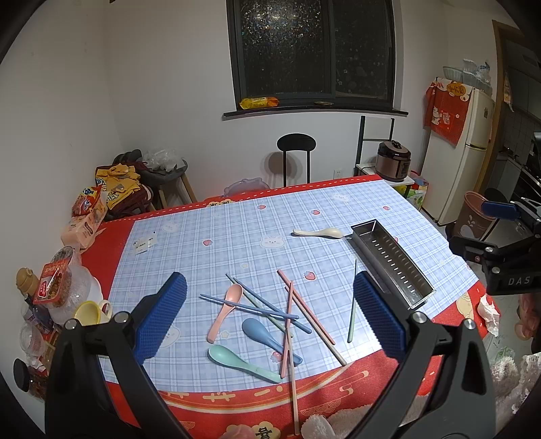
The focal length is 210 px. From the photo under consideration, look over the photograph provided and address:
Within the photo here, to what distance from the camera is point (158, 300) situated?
8.1 centimetres

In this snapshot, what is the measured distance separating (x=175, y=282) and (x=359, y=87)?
6.148 feet

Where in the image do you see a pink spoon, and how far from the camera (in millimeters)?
(226,310), 406 millimeters

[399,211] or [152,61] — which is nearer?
[399,211]

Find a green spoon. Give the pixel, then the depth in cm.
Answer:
(243, 363), 31.4 cm

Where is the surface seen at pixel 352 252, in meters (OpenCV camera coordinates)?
(0.220, 0.096, 0.528)

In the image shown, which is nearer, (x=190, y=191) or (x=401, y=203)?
(x=401, y=203)

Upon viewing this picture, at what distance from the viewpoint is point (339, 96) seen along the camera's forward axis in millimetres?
1409

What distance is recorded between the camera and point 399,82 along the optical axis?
4.215ft

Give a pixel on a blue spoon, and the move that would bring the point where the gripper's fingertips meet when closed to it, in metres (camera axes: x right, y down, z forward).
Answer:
(267,334), offset (-0.006, 0.195, 0.230)

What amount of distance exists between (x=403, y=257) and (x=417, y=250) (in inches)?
4.00

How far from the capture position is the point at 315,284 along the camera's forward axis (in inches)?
18.15

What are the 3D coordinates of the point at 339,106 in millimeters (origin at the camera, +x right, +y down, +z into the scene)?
(510, -815, 1327)

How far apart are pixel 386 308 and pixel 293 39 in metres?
1.628

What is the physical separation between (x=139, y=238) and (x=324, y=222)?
0.623 metres

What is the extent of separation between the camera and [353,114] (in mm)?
1383

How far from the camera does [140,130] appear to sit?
3.638 ft

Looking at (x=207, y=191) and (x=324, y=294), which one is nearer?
(x=324, y=294)

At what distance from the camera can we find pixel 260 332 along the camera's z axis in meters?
0.362

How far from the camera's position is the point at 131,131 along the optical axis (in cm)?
108.9
